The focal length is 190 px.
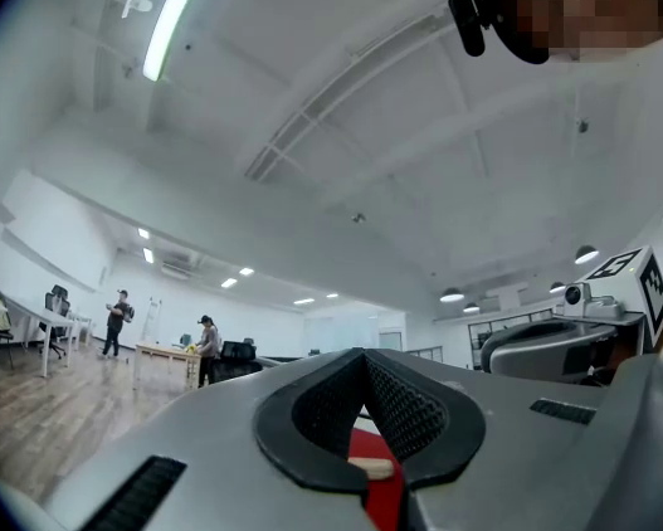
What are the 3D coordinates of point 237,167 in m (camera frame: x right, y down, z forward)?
(-1.410, -1.395, 2.486)

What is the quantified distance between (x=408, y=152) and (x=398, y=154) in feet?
0.48

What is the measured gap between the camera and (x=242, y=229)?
2.54m

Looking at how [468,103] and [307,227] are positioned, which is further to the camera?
[307,227]

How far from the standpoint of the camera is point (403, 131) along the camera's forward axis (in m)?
2.02

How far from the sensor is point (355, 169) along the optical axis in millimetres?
2687

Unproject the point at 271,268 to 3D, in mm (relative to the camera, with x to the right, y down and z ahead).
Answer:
(-886, 49, 2767)

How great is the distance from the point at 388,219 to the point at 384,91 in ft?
8.27

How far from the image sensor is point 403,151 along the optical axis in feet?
7.18

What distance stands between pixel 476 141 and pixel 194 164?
3989 mm

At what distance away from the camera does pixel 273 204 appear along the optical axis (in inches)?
114.51

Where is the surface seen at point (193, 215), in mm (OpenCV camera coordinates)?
(-1739, -592, 2106)

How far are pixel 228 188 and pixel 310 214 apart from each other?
4.631ft

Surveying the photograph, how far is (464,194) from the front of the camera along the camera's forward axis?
2.90m

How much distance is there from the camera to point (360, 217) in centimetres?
255.4

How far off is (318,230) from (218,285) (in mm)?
4192

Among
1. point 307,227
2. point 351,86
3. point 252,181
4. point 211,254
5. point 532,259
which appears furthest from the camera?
point 532,259

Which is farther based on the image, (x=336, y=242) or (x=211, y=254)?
(x=336, y=242)

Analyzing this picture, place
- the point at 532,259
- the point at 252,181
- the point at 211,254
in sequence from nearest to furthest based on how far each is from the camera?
the point at 211,254, the point at 252,181, the point at 532,259

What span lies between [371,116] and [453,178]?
1.82 m

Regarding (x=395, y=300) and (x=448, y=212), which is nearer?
(x=448, y=212)

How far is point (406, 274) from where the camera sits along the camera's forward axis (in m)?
5.20

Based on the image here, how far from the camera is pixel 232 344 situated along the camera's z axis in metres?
1.64
